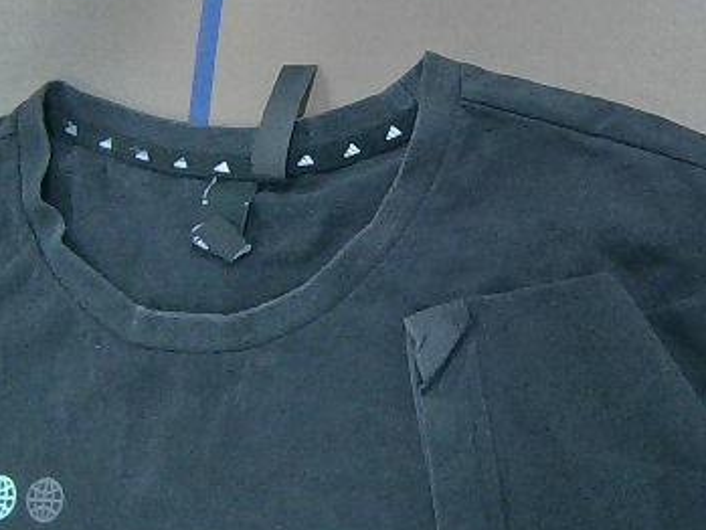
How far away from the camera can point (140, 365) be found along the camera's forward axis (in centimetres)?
39.5

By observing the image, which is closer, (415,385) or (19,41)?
(415,385)

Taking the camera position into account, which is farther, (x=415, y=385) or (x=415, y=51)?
(x=415, y=51)

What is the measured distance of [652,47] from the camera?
1.165 ft

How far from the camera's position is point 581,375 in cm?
31.7

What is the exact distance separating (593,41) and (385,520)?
20.2cm

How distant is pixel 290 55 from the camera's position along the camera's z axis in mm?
412

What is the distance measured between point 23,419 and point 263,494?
0.115m

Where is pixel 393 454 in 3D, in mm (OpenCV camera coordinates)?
(15, 71, 350)

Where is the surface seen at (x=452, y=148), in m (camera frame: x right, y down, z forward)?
(0.039, -0.046, 0.366)

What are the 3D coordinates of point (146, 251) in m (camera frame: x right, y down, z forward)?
(-0.087, -0.006, 0.409)

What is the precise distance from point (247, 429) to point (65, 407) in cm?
8.3

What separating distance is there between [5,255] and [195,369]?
0.367ft

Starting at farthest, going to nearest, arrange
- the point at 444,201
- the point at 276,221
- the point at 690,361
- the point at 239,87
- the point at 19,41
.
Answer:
the point at 19,41, the point at 239,87, the point at 276,221, the point at 444,201, the point at 690,361

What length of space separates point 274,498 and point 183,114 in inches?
6.83

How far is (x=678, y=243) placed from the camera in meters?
0.327

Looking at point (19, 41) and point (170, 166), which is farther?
point (19, 41)

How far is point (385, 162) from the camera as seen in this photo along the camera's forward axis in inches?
15.00

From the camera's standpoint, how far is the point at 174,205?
1.344 ft

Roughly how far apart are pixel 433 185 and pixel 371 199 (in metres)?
0.027

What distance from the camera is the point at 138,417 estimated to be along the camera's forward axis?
391 millimetres

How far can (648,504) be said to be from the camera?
292mm

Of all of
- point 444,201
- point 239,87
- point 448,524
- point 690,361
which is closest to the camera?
point 690,361
